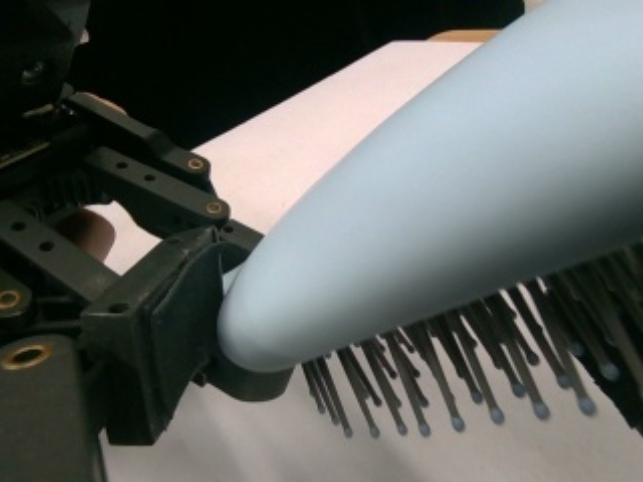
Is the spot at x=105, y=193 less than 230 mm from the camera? yes
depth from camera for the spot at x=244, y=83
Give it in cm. 116.1
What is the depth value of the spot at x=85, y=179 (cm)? 13.7
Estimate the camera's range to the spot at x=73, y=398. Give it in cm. 6.4
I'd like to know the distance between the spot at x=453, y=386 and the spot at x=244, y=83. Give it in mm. 1126
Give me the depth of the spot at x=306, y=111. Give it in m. 0.472
